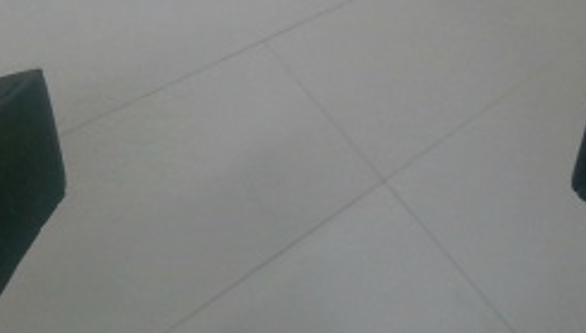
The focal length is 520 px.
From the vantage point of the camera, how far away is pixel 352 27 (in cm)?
27.6

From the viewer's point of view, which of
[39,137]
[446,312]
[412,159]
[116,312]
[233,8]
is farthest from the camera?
[233,8]

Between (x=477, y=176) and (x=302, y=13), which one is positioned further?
(x=302, y=13)

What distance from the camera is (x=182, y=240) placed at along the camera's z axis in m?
0.206

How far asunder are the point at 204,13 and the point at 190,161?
0.086m

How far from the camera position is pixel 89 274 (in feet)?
0.636

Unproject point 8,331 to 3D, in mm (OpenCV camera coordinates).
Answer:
(-98, 57, 180)

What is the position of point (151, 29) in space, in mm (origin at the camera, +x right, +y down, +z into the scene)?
(-70, -67, 252)

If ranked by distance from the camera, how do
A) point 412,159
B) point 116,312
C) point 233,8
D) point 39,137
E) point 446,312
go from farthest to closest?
point 233,8 → point 412,159 → point 446,312 → point 116,312 → point 39,137

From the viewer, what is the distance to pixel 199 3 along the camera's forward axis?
0.265 metres

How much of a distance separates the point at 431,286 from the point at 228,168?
0.319 ft

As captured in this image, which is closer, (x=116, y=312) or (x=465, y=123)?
(x=116, y=312)

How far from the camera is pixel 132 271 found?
0.646ft

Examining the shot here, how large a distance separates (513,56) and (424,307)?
0.155m

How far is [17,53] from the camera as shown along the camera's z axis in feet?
0.761

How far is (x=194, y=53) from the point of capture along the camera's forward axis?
24.9 cm

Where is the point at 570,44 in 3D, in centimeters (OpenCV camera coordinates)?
(16.1, -7.1, 29.9)

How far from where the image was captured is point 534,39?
0.968 feet

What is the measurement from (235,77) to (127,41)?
5.5 cm

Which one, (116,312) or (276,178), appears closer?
(116,312)

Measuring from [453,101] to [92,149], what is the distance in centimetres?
17.4

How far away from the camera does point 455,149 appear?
0.250m

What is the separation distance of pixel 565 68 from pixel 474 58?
0.054 m
